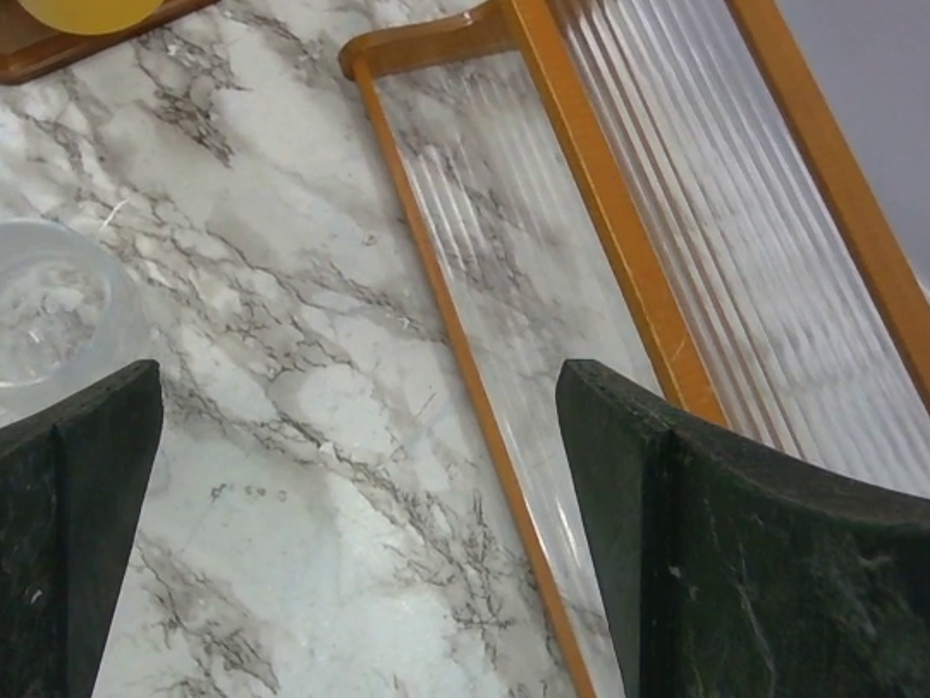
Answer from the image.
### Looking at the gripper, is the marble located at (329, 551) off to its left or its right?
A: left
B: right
A

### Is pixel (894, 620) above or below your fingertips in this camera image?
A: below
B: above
A

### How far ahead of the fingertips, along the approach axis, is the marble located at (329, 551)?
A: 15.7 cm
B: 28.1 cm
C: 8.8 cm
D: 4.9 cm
D

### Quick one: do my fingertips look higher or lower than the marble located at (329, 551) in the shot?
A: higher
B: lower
A

